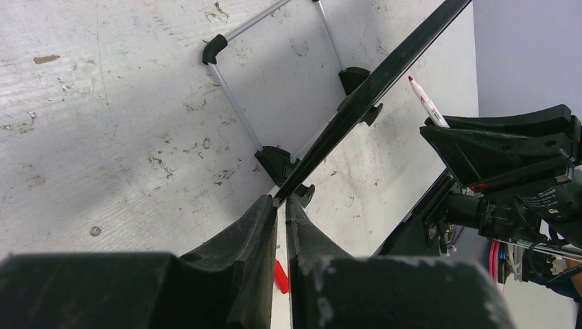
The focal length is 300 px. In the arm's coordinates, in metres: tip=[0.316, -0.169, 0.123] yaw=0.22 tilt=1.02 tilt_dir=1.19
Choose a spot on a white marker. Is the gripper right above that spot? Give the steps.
White marker: at (429, 106)
Spot straight below the gripper: (186, 177)
Error right in the picture ≈ 0.227 m
Error up in the picture ≈ 0.065 m
Picture right, in the arm's axes = (cos(yaw), sin(yaw)) = (cos(0.22), sin(0.22)) = (0.976, 0.218)
Picture up, in the arm's axes = (-sin(yaw), cos(yaw)) = (-0.218, 0.976)
Move = error right × picture right + error up × picture up = 0.227 × (0.976, 0.218) + 0.065 × (-0.218, 0.976) = (0.207, 0.113) m
New position = tip + move = (0.316, -0.169) + (0.207, 0.113) = (0.523, -0.056) m
Distance to move = √(0.207² + 0.113²) = 0.236 m
Lined up (within 0.02 m)? 0.236 ≥ 0.02, so no
